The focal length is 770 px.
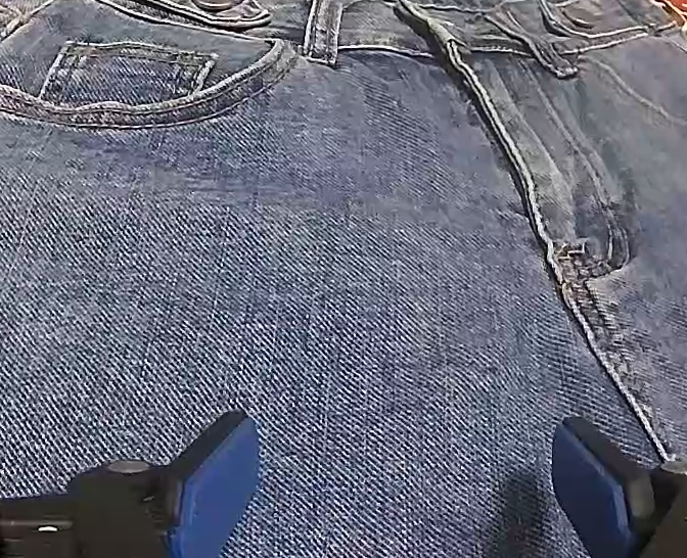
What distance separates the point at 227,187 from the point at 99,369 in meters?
0.071

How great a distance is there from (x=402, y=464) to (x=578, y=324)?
2.75 inches

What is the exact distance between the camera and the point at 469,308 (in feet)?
0.678

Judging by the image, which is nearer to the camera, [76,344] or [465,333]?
[76,344]

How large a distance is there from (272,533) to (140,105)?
0.470ft

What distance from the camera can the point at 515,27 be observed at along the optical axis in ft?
1.044

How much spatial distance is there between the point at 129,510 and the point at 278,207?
5.38 inches

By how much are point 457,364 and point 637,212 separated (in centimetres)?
10.0

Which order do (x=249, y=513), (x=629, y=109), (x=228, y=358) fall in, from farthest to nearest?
(x=629, y=109) → (x=228, y=358) → (x=249, y=513)

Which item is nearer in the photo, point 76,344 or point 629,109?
point 76,344

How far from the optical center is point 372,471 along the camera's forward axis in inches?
6.69

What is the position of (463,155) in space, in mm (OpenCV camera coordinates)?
(40, -41, 250)

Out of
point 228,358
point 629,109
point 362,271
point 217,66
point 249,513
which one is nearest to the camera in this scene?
point 249,513

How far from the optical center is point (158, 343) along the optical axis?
0.180 meters

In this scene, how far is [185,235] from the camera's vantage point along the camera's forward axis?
20.4 cm

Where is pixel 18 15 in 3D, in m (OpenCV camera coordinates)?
(-0.123, -0.097, 0.255)

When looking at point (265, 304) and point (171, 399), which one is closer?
point (171, 399)

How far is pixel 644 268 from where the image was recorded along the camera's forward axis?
22.8 cm

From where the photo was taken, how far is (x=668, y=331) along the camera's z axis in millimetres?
211

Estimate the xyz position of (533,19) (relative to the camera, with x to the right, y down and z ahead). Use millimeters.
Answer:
(87, -121, 333)

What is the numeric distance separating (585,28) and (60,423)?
0.983 feet

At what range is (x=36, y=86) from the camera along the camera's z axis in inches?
9.18

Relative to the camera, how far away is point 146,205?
209 millimetres
